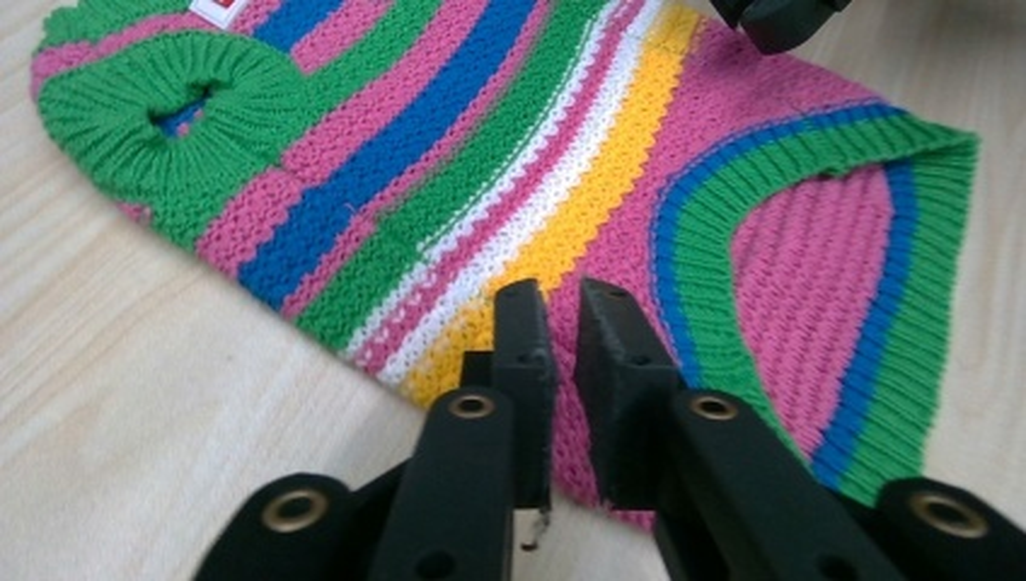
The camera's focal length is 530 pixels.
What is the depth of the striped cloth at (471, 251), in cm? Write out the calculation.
Actual size: about 21.4 cm
Opposite edges: (194, 251), (957, 251)
Size in pixels = 957 - 194 = 763 px
Distance from the camera = focal length * actual size / size in pixels = 530 * 21.4 / 763 = 14.9 cm
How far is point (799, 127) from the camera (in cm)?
16.5
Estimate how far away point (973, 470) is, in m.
0.13
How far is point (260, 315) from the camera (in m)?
0.13
